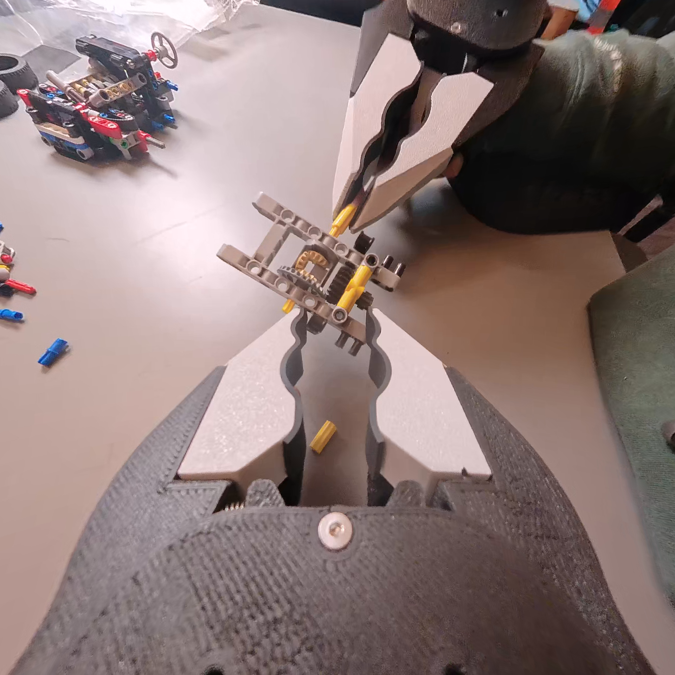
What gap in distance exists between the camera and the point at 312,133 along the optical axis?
0.29 meters

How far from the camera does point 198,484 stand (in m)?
0.06

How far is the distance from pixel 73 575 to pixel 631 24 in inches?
97.48

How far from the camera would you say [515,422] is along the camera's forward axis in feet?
0.57

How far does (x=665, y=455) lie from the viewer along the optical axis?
5.68 inches

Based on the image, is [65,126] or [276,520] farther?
[65,126]

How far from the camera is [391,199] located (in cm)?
15.1

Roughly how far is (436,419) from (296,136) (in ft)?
1.03

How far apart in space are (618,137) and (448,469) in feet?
1.01

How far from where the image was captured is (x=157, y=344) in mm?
169

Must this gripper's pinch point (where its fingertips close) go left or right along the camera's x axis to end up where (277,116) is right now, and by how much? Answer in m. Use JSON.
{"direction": "left", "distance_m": 0.063}

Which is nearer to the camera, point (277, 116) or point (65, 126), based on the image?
point (65, 126)

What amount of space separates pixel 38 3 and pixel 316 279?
1.461ft

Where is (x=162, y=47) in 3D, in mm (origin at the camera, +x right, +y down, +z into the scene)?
(-147, -244, 239)

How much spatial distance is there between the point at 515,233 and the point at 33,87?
47.3cm

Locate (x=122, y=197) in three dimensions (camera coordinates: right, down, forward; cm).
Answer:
(-16.6, -10.8, 21.9)

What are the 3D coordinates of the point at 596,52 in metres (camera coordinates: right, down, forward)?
(0.178, -0.196, 0.195)

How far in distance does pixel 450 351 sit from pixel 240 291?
147mm

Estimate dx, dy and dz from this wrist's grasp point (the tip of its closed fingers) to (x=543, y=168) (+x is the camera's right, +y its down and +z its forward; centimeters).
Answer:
(18.1, -13.4, 9.6)

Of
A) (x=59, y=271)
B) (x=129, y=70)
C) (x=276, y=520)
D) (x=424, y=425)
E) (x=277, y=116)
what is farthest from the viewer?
(x=277, y=116)

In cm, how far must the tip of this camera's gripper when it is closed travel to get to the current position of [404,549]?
11.7

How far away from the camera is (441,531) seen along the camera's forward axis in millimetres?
50

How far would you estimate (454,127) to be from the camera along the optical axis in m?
0.15

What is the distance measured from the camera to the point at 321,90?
33.5 cm

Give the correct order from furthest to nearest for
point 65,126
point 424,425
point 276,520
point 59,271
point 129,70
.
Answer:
point 129,70, point 65,126, point 59,271, point 424,425, point 276,520

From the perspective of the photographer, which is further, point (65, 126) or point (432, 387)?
point (65, 126)

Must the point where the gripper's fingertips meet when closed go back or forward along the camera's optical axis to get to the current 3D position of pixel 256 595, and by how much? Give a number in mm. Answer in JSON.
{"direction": "back", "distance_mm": 110}
